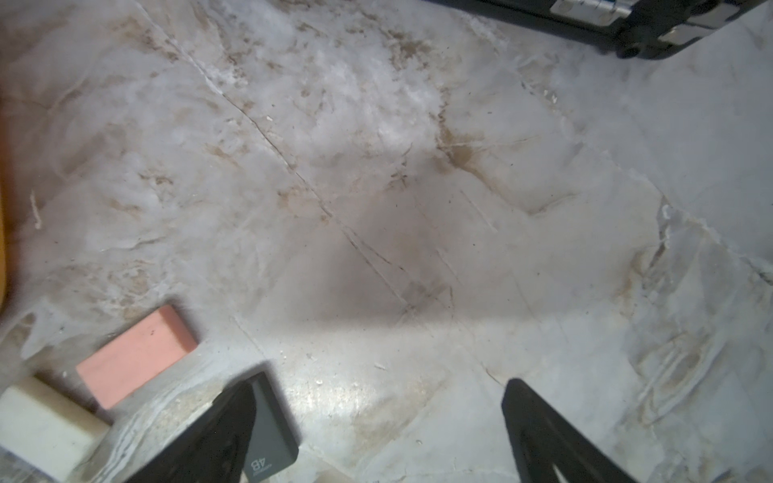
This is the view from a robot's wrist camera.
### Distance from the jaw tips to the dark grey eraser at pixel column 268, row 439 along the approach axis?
Approximately 0.6 in.

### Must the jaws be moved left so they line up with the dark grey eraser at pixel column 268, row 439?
yep

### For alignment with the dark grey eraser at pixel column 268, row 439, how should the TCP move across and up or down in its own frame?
Left 2.2 in, down 2.1 in.

